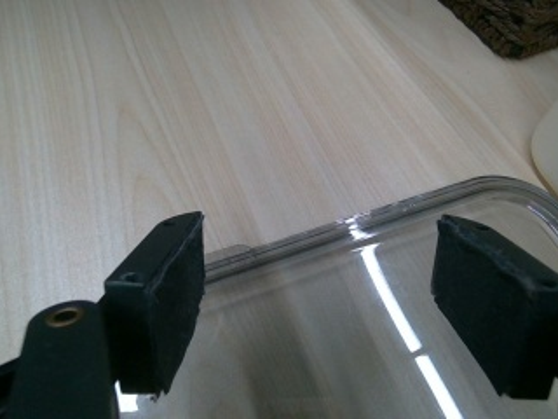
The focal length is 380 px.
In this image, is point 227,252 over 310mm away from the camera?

No

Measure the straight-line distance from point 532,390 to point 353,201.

About 98mm apart.

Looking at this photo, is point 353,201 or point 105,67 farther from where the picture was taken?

Point 105,67 is the farther one.

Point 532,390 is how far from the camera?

It's roughly 66mm from the lens.

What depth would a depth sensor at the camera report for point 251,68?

Somewhere near 196mm.

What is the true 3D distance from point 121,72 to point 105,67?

Looks like 10mm.

